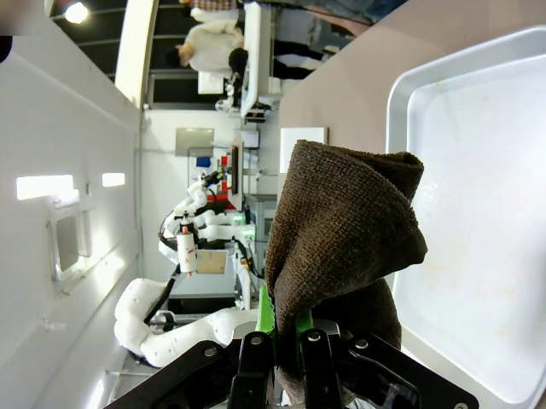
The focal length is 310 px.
From the lens, point (285, 219) is about 0.12 m away.
The Euclidean distance from point (266, 223) to point (34, 270) measures 2.00 m.
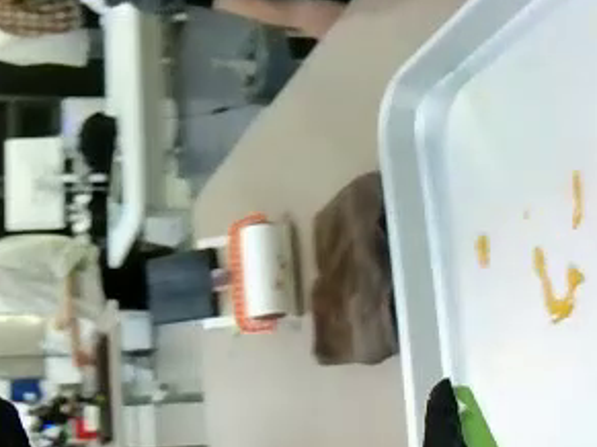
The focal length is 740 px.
From the lens, point (202, 206) is about 1.25 m away.
The Euclidean distance from point (202, 206) to point (438, 429) measures 1.13 m.
